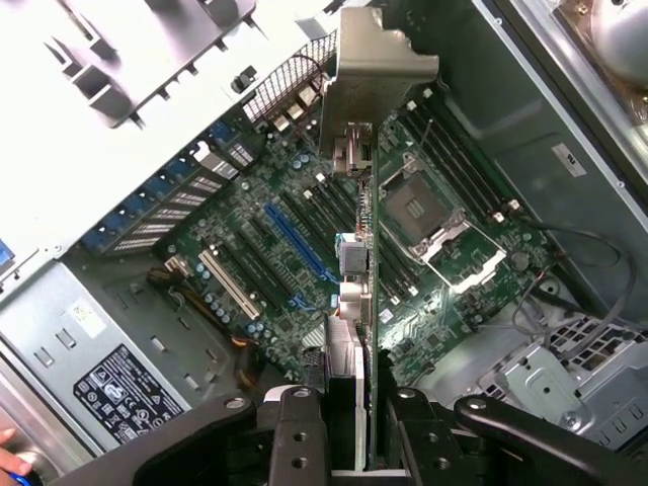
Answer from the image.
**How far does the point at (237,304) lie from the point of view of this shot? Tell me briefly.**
The point at (237,304) lies at roughly 41.5 centimetres from the camera.

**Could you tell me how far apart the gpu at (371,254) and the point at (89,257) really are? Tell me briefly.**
The real-world distance between the gpu at (371,254) and the point at (89,257) is approximately 25.5 centimetres.

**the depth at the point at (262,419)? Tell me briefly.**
From where the picture was taken, the point at (262,419) is about 10.3 centimetres away.

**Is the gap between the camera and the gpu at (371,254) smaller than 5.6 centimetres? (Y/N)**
N

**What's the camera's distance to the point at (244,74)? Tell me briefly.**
In this image, the depth of the point at (244,74) is roughly 25.9 centimetres.

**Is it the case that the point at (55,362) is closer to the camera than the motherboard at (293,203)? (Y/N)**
Y

